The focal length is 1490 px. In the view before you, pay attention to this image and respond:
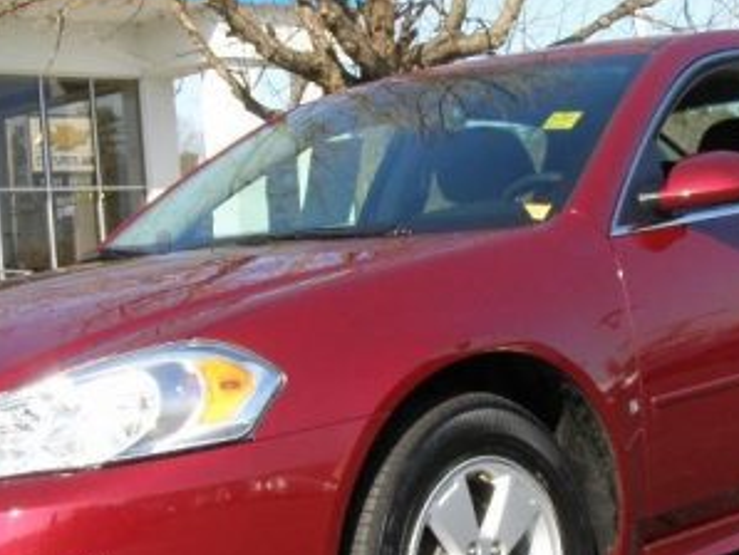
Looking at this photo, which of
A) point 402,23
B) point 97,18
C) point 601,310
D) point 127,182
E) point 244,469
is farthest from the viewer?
point 127,182

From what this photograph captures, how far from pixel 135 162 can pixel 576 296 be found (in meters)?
27.0

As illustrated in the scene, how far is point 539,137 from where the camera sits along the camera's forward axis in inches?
160

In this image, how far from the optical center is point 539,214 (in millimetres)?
3735

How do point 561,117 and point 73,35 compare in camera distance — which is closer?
point 561,117

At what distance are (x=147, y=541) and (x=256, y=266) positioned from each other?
930 mm

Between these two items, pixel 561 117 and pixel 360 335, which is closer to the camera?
pixel 360 335

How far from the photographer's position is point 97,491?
2.80 m

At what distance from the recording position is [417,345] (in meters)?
3.18

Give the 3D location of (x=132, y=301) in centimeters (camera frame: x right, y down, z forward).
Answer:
(-53, 5, 333)

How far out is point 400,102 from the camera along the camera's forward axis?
459 centimetres

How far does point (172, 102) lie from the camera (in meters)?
29.9

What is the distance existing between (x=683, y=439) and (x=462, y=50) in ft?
24.2

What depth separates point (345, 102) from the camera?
4811mm

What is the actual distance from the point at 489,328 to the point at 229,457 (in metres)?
0.73

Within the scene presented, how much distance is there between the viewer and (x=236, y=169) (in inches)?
187

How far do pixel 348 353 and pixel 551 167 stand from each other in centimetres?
109

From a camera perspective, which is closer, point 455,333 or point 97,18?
point 455,333

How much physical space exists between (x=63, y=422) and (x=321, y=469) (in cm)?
51

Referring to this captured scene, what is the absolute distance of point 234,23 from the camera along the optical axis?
10.6 m

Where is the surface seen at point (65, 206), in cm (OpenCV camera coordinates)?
(-586, -136, 2886)

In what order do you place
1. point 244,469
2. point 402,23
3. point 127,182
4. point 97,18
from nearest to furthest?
point 244,469 → point 402,23 → point 97,18 → point 127,182

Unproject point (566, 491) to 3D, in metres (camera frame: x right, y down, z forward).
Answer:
(0.45, 0.49, 3.44)
